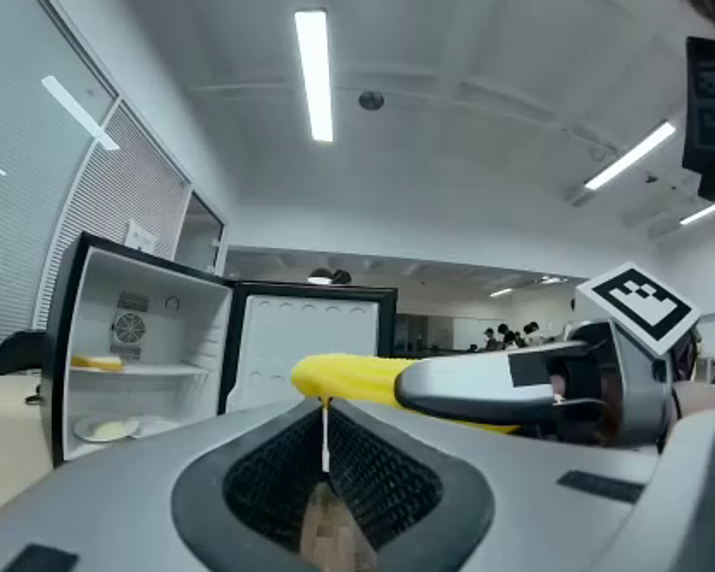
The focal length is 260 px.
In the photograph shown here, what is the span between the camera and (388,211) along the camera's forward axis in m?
3.146

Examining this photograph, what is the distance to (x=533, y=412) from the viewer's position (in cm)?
10.6

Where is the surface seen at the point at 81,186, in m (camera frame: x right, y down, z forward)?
(-1.520, -0.536, 0.909)

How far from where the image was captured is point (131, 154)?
1248 mm

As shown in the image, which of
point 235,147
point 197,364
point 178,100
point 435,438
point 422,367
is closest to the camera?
point 435,438

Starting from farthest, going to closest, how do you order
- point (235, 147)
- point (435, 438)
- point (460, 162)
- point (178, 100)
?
point (460, 162), point (235, 147), point (178, 100), point (435, 438)

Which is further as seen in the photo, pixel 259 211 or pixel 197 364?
pixel 259 211

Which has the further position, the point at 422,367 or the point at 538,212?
the point at 538,212

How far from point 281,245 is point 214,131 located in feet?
4.979

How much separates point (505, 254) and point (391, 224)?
156.6 cm

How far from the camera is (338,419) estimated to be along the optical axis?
100 millimetres

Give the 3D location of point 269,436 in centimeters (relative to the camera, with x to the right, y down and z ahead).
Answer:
(-2.7, 5.0, 7.6)

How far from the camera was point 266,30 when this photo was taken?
5.317ft

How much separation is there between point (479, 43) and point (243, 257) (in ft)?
12.694

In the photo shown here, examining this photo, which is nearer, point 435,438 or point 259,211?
point 435,438

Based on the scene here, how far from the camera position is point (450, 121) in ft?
8.819

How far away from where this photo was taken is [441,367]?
13.1 cm

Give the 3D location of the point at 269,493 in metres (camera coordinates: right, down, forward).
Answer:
(-0.027, 0.070, 0.071)

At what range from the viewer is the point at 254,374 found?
586mm

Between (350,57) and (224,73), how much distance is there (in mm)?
1324

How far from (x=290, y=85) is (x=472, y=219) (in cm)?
268.0

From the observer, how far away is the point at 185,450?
0.059 m

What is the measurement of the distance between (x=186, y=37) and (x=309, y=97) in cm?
134.5
